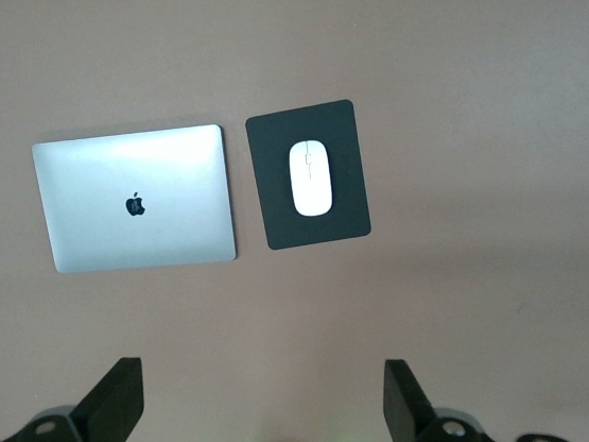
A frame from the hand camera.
- camera depth of point (x=15, y=380): 71.3 centimeters.
- measured distance point (x=15, y=380) to point (x=96, y=225): 33.2 centimeters.
- point (x=495, y=115) depth (from camera): 61.1 centimeters.
- point (x=336, y=438) distance to camera: 70.8 centimeters.
- point (x=96, y=225) depth (from camera): 65.6 centimeters.
- camera-to-point (x=156, y=183) distance: 63.9 centimeters.
- point (x=55, y=9) depth (from camera): 60.9 centimeters.
- measured depth of point (x=576, y=316): 65.6 centimeters.
